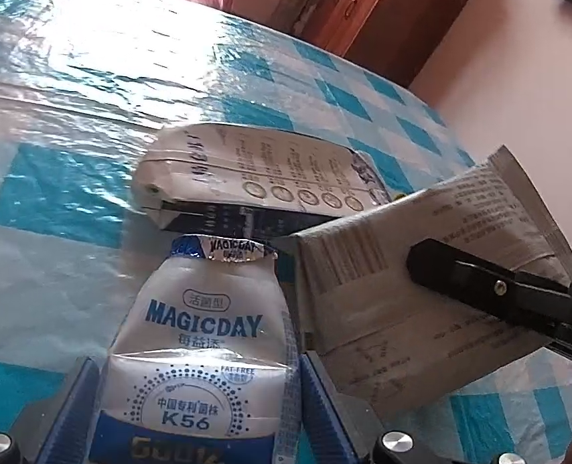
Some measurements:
How much extra depth does point (325, 19) have over the wooden cabinet at (391, 1)? In cm, please. No need to be exact. Write numbers in words.
Answer:
fifty-four centimetres
How much extra depth does the flattened white carton at (257, 175) have over the grey-white snack packet at (364, 257)? In cm, please. No need to be exact. Write numbers in words.
Answer:
three centimetres
How much extra depth does point (489, 255) have over the crushed white MAGICDAY drink bottle at (195, 304)? In cm, please. No need to be exact. Write numbers in words.
Answer:
four centimetres
How much extra depth does point (177, 111) have over point (169, 233)? In cm, please. No need to be exact. Write numbers in words.
Answer:
seven centimetres
